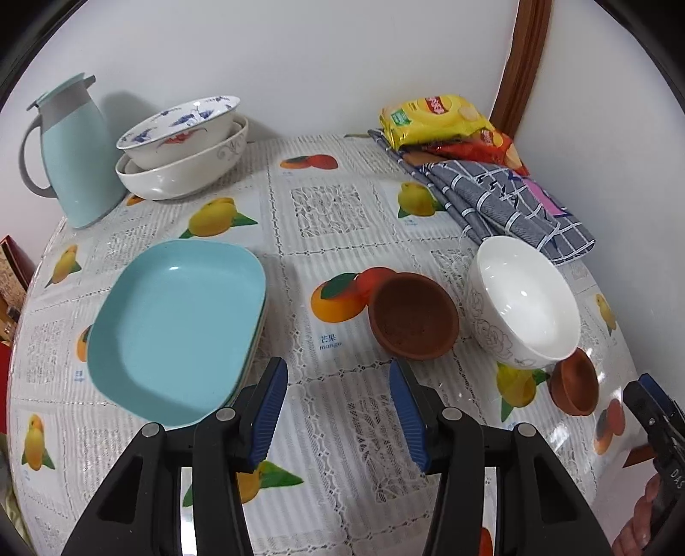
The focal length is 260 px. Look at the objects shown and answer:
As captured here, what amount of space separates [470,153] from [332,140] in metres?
0.244

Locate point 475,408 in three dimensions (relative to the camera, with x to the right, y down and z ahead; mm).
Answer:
(108, 87, 173)

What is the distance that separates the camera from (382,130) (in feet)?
1.344

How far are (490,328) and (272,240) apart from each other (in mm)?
207

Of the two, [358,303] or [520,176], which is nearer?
[358,303]

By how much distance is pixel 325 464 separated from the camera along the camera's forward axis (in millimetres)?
147

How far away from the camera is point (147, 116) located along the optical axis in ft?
0.902

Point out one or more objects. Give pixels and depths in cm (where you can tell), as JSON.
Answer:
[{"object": "pale blue jug", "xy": [73, 154]}, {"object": "blue plate", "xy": [176, 325], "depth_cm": 17.7}, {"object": "checked cloth", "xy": [505, 197]}, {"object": "white bowl", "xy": [522, 304], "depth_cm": 21.6}]

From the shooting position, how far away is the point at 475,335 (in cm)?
18.6

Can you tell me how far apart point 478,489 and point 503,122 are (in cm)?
73.1

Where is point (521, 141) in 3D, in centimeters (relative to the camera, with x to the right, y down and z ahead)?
(45.3, -38.6, 44.4)

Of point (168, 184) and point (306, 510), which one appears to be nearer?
point (306, 510)

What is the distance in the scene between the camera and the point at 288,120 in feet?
1.277

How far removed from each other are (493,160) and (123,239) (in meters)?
0.577

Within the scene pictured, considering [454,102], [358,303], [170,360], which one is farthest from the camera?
[454,102]

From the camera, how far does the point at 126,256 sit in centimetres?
22.5

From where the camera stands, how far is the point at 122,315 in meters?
0.167

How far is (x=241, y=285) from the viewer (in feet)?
0.626
